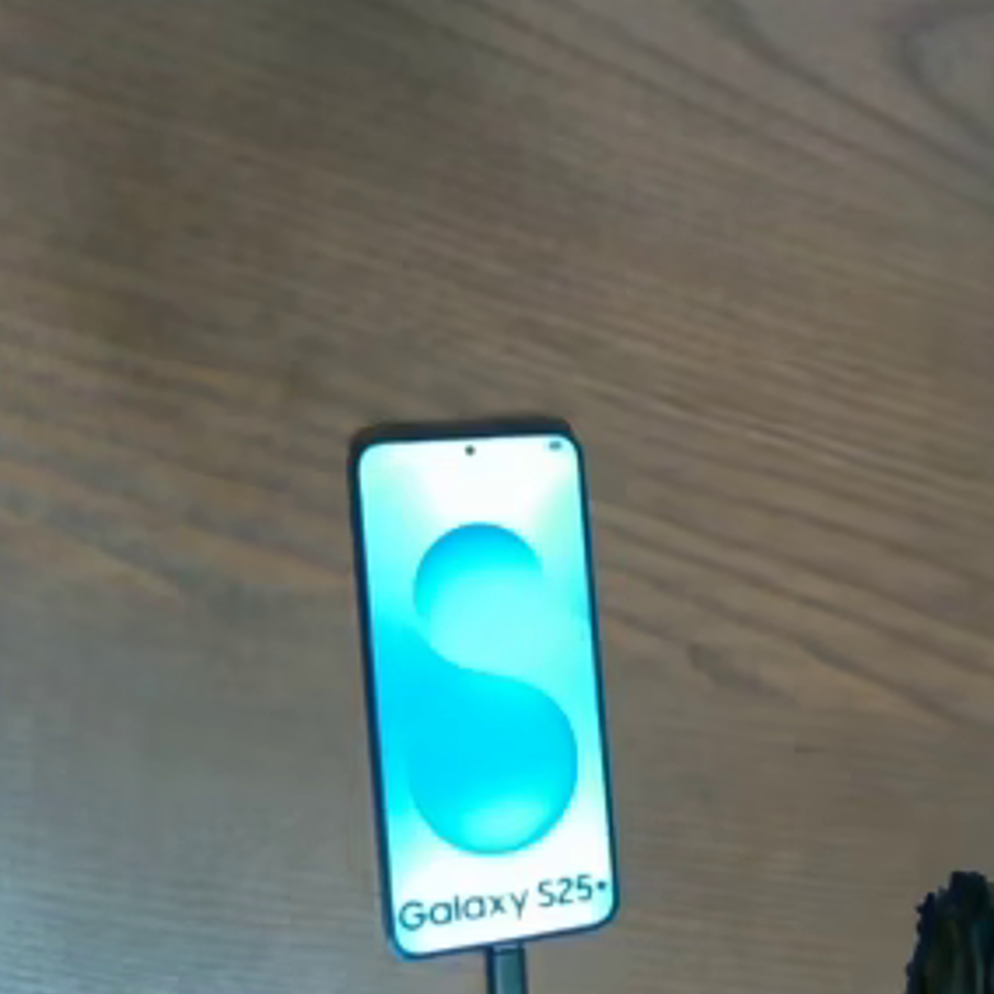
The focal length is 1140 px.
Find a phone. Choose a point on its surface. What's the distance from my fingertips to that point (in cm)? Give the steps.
Where the fingertips would meet: pixel (400, 946), depth ~ 9.5 cm
Phone: pixel (477, 589), depth ~ 35.4 cm
Ahead = object depth - fingertip depth = 35.4 - 9.5 = 25.9 cm
Right of the fingertips ~ 2.1 cm
Down from the fingertips ~ -2.0 cm
Straight-line distance = sqrt(ahead**2 + right**2 + down**2) = sqrt(25.9**2 + 2.1**2 + (-2.0)**2) = 26.1 cm
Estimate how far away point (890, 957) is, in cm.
39.9
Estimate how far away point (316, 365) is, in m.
0.352
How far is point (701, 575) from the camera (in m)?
0.386
